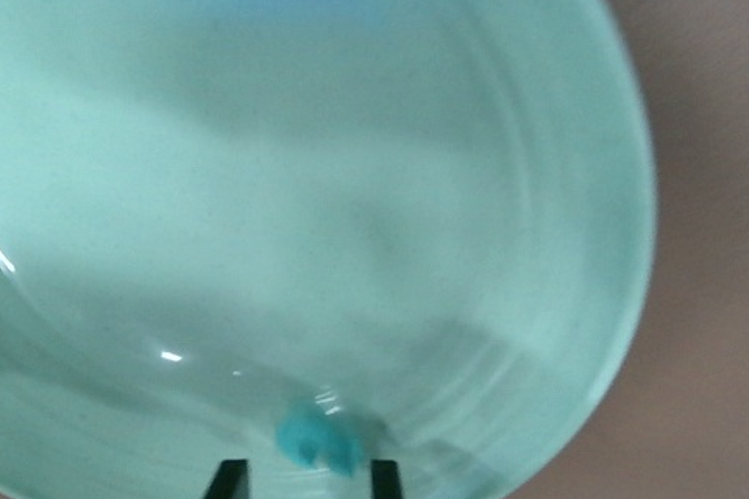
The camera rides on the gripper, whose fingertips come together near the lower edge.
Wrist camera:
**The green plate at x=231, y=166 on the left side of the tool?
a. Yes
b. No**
a.

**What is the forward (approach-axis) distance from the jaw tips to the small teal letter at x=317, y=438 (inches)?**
0.3 in

